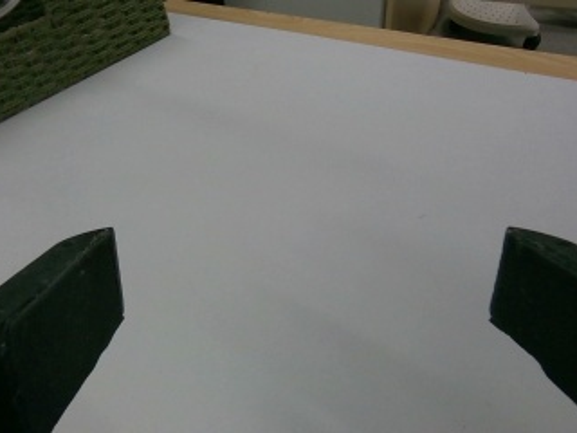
Tell me how far it is between the surface at 183,388 and the surface at 269,76. Use centimetres.
32.2

Work out whether the surface at 280,248 or the surface at 269,76 is the more distant one.
surface at 269,76

The surface at 352,35 and the surface at 183,388: which of them is farther from the lens?
surface at 352,35

What's the depth to the surface at 505,210? Use centimetres.
25.6

For this image, determine the depth of the surface at 127,26. Use centimetres.
47.0

Checking: how far is the surface at 121,170 from my camera right now? Use centimetres.
32.2

